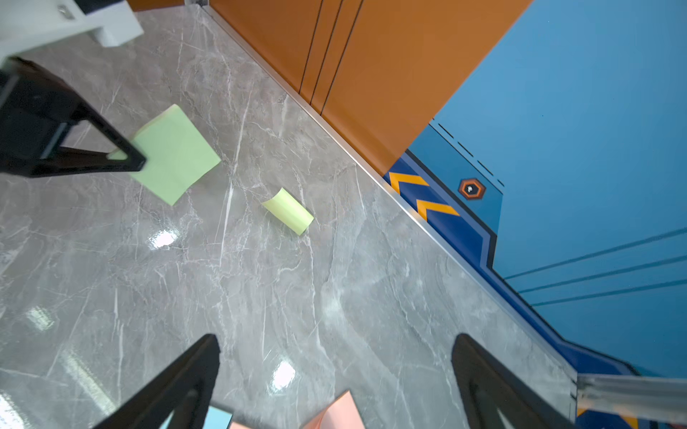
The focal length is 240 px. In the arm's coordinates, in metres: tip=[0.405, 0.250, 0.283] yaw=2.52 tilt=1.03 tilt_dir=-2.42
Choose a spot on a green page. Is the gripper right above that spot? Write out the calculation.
Green page: pixel (180, 155)
Going straight down, the gripper lands at: (264, 353)
Error right in the picture ≈ -0.126 m
Error up in the picture ≈ 0.168 m
Picture right, in the arm's axes = (cos(yaw), sin(yaw)) = (cos(2.52), sin(2.52)) = (-0.813, 0.582)
Picture up, in the arm's axes = (-sin(yaw), cos(yaw)) = (-0.582, -0.813)
Move = error right × picture right + error up × picture up = -0.126 × (-0.813, 0.582) + 0.168 × (-0.582, -0.813) = (0.005, -0.210) m
New position = tip + move = (0.405, 0.250) + (0.005, -0.210) = (0.410, 0.040) m
Distance to move = √(0.005² + (-0.210)²) = 0.210 m
Lined up (within 0.02 m)? 0.210 ≥ 0.02, so no
